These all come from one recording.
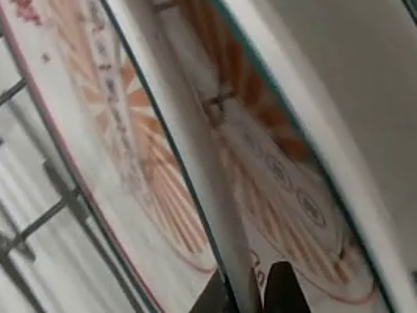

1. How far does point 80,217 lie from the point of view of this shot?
30.4 centimeters.
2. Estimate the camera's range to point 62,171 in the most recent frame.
31.1 centimeters.
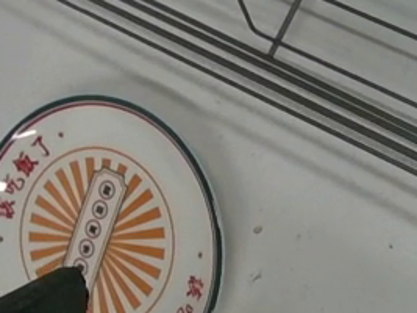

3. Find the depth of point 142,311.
36.2 centimeters.
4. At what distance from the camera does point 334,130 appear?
33.5 centimeters.
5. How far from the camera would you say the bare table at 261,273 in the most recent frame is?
34.6 centimeters.
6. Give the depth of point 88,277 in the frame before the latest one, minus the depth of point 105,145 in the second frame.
-8.4 centimeters.
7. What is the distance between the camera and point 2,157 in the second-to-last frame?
32.2 centimeters.
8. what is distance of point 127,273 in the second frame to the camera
36.8 centimeters.
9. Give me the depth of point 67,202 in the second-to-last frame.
30.7 centimeters.
